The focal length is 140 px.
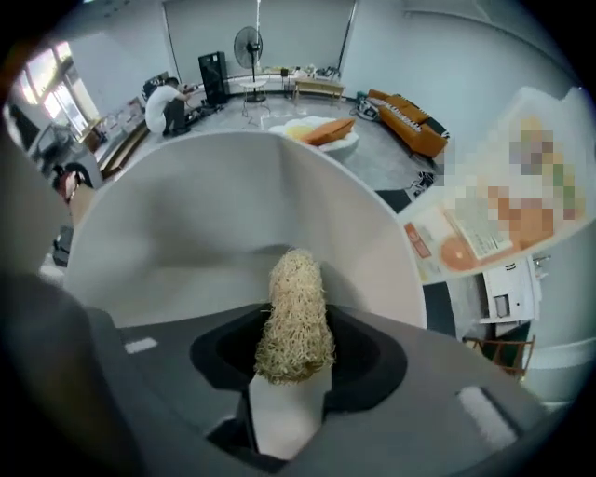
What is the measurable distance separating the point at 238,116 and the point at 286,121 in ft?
2.477

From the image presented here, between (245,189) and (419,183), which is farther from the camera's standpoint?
(419,183)

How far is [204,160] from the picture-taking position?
11.9cm

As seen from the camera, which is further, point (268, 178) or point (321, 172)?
point (268, 178)

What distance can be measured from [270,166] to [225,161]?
0.156 feet

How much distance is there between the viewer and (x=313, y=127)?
1.197m

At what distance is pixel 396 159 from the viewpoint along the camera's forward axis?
1.596m

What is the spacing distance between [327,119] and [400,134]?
1.441m

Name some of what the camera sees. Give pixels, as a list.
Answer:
- straw-coloured loofah scrubber (296,312)

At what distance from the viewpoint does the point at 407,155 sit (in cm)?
172.5

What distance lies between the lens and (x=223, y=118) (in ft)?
5.284

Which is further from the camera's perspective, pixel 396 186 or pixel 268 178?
pixel 396 186

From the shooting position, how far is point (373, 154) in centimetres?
155.1

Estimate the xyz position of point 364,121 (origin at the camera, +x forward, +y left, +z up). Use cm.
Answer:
(199.3, -114.5, 206.0)

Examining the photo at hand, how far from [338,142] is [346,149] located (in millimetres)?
84

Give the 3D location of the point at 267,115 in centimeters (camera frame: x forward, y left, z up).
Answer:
(169.7, 49.9, 179.2)

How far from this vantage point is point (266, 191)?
0.477 ft

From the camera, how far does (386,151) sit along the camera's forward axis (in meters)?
1.642
